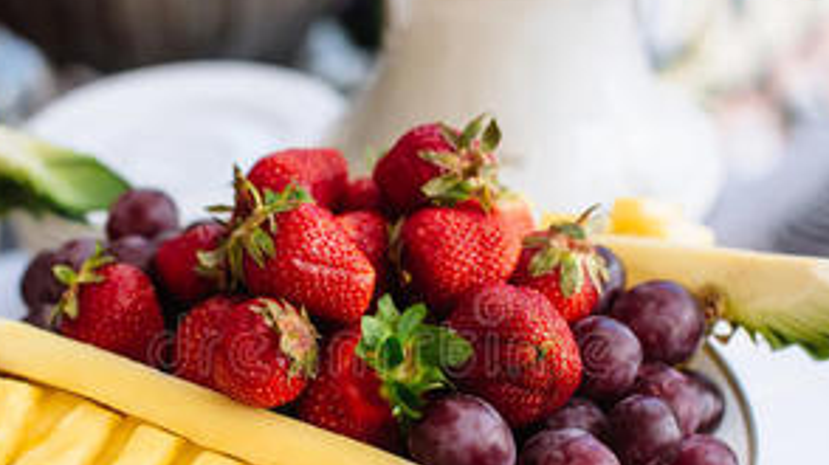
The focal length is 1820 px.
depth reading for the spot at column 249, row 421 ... 0.566 m
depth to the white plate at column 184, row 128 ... 1.115 m
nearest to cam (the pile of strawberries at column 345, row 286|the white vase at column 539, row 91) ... The pile of strawberries
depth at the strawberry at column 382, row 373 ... 0.551 m
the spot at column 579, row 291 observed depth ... 0.594 m
